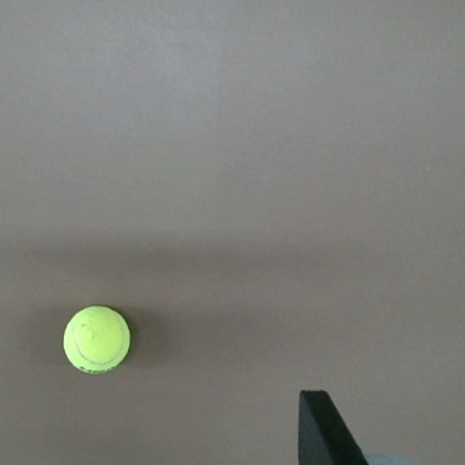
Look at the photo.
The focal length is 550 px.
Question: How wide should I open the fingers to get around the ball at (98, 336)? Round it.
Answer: 6 cm

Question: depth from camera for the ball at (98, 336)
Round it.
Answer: 53 cm

